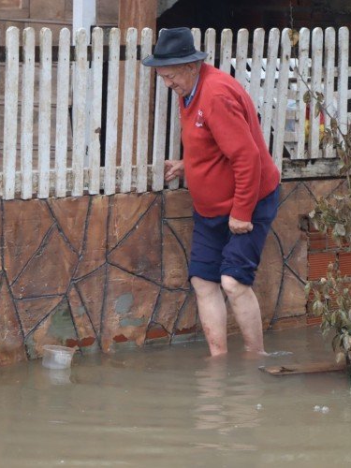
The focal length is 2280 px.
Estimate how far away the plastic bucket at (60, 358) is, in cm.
1236.7
